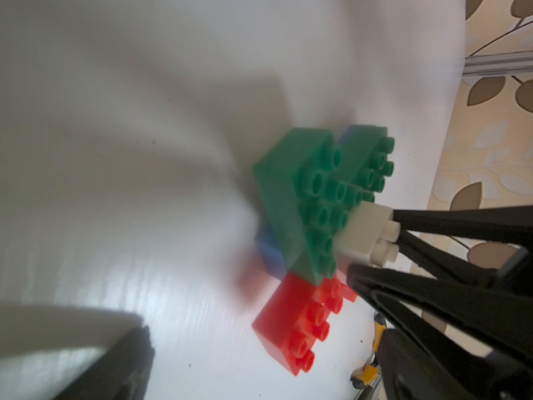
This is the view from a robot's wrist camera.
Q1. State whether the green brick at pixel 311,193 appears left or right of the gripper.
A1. Right

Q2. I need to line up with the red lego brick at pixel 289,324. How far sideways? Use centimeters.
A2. 1 cm to the right

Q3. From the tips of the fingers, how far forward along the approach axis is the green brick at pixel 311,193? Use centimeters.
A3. About 3 cm

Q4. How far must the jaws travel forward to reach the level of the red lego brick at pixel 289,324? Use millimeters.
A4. About 14 mm

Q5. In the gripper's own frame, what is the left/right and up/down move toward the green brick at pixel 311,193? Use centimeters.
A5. 2 cm to the right; 5 cm up

